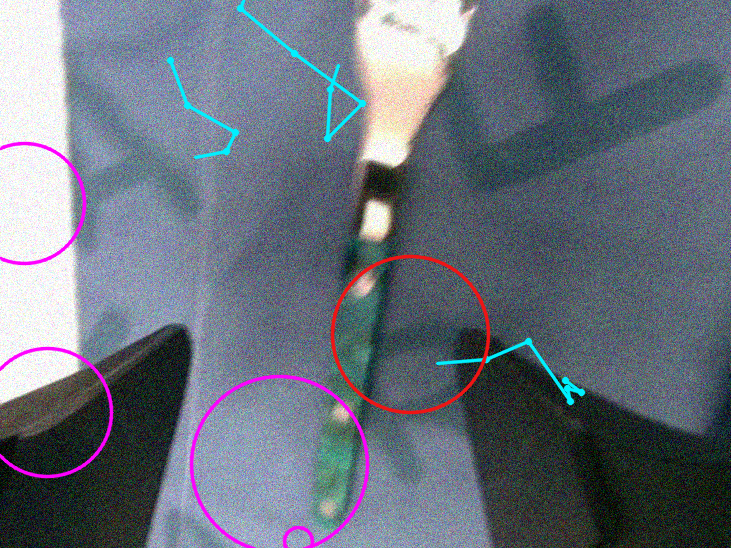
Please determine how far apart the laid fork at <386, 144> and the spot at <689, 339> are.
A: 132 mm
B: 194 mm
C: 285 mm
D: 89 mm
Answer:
D
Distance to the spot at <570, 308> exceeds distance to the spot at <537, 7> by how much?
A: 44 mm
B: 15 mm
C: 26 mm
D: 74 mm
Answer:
C
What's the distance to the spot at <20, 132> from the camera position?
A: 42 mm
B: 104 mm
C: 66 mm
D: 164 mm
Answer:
D
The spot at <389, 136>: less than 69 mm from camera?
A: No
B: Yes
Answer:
A
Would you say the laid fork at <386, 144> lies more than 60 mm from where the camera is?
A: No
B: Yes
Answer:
B
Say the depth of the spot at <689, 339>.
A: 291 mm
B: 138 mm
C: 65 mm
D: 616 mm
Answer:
B
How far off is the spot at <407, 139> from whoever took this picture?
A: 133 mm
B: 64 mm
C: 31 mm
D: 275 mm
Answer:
A
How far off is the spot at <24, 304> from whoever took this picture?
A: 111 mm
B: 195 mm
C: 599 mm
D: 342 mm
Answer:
B
